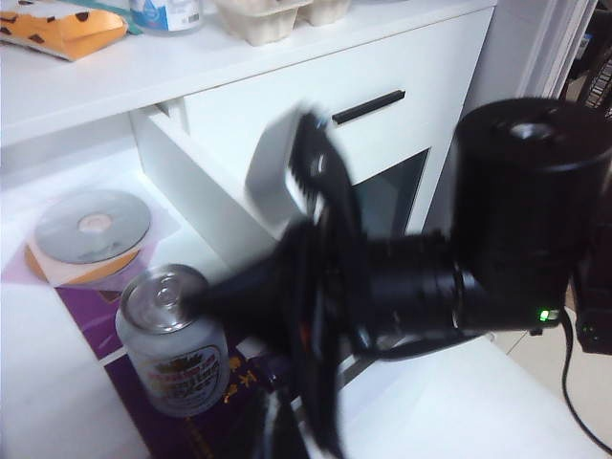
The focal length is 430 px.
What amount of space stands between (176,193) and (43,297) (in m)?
0.17

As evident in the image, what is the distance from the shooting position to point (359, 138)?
2.334 feet

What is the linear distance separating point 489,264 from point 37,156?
1.577 ft

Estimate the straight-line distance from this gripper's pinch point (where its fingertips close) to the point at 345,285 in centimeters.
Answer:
11.8

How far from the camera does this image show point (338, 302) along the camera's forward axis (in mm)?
213

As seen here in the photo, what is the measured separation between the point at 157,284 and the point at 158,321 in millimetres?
24

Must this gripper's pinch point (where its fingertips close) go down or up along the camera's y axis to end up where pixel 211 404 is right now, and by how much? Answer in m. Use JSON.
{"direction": "down", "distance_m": 0.106}

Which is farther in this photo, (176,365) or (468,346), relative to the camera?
(468,346)

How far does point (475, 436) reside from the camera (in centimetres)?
52.3

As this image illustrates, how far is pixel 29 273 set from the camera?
453 mm

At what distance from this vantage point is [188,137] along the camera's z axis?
45.3 centimetres

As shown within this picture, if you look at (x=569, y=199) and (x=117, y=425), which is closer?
(x=569, y=199)

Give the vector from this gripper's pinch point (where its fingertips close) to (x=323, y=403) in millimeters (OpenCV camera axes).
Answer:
(13, 38, 97)

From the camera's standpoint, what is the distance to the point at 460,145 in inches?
7.35

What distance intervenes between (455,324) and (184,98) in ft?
1.21

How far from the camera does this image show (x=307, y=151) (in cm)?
17.3

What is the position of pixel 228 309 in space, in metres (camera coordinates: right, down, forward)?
(-0.045, 0.041, 0.226)

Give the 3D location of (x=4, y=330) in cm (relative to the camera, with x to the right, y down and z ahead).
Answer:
(-28.8, 9.3, 40.4)

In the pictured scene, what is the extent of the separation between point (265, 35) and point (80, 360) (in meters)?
0.39

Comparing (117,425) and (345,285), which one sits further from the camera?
(117,425)

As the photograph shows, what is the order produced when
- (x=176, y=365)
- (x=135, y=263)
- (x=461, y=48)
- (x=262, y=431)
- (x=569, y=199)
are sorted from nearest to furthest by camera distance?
(x=262, y=431), (x=569, y=199), (x=176, y=365), (x=135, y=263), (x=461, y=48)

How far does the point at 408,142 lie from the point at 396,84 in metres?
0.15

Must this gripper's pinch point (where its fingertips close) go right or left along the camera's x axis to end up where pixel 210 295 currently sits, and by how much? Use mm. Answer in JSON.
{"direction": "left", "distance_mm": 45}

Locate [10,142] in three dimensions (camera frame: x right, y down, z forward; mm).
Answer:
(-260, -75, 374)

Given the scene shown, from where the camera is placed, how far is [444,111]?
0.85m

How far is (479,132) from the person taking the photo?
0.19 m

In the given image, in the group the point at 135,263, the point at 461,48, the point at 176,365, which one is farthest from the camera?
the point at 461,48
